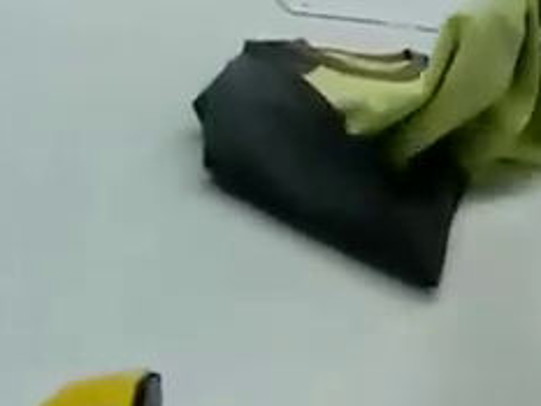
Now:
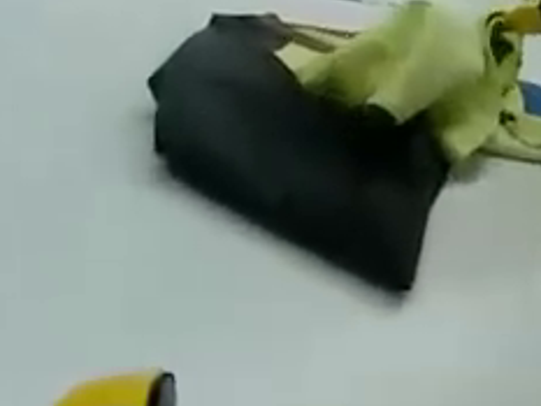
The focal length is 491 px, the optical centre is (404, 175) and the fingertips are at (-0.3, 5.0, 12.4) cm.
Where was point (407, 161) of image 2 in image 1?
[430, 172]
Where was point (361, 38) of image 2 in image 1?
[388, 59]
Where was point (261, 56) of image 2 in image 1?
[292, 80]
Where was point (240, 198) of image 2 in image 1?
[287, 210]
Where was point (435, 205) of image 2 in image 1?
[456, 214]
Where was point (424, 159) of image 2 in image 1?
[446, 170]
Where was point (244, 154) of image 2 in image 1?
[285, 170]
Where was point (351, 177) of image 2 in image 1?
[379, 189]
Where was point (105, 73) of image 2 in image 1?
[148, 97]
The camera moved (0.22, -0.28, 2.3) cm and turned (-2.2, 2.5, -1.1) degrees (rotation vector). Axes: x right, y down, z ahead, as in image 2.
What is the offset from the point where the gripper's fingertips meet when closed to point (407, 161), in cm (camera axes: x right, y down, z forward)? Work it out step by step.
In image 1: (430, 172)
Lens distortion: small
Without the rotation = (430, 172) rotated by (2.2, -2.5, 1.1) degrees = (409, 153)
Shift in y = 153 - 161 = -8 px, too small to triangulate
Estimated depth ≈ 26.2 cm
Right of the camera = (x - centre x) * depth / focal length = (407 - 404) * 26.2 / 491 = 0.2 cm
Down from the camera = (y - centre y) * depth / focal length = (161 - 175) * 26.2 / 491 = -0.7 cm
From the fingertips = (right, down, depth) - fingertips = (0.2, -0.7, 26.2) - (-0.3, 5.0, 12.4) = (0.5, -5.7, 13.8) cm
Is that point where the fingertips would close? no
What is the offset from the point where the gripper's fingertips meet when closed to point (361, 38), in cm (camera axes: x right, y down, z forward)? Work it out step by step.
In image 1: (388, 59)
Lens distortion: small
Without the rotation = (388, 59) rotated by (2.2, -2.5, 1.1) degrees = (369, 38)
Shift in x = 369 - 361 = 8 px, too small to triangulate
Estimated depth ≈ 27.4 cm
Right of the camera ≈ -2.5 cm
Down from the camera ≈ -7.9 cm
From the fingertips = (right, down, depth) - fingertips = (-2.5, -7.9, 27.4) - (-0.3, 5.0, 12.4) = (-2.2, -12.9, 15.0) cm
Is that point where the fingertips would close? no
